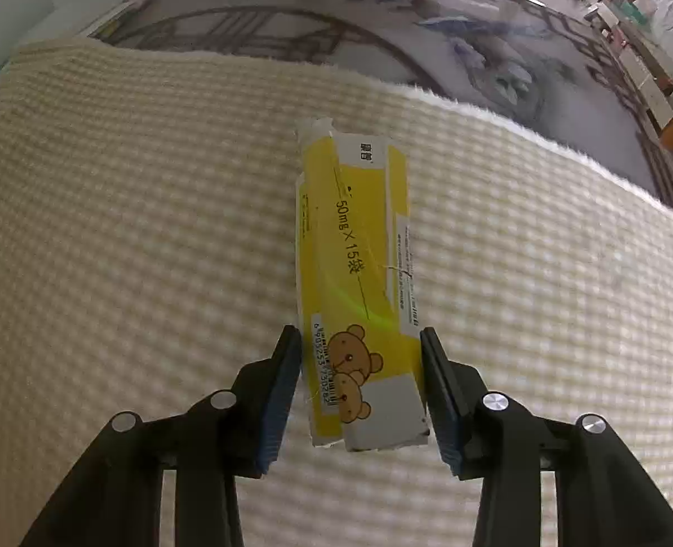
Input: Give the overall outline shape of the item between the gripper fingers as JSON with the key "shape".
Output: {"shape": "elongated rectangle"}
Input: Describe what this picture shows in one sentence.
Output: A yellow and white medicine box with cartoon bears on it lies on a beige checked cloth between two black gripper fingers.
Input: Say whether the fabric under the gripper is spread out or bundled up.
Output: Spread out
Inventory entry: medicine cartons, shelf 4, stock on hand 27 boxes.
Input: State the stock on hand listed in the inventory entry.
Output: 27 boxes
Input: I'm trying to figure out how much farther back the spot at (594, 278) is than the spot at (351, 403). Any idea? (in centimetres) Roughly is fine.
Output: The spot at (594, 278) sits 6 centimeters further back.
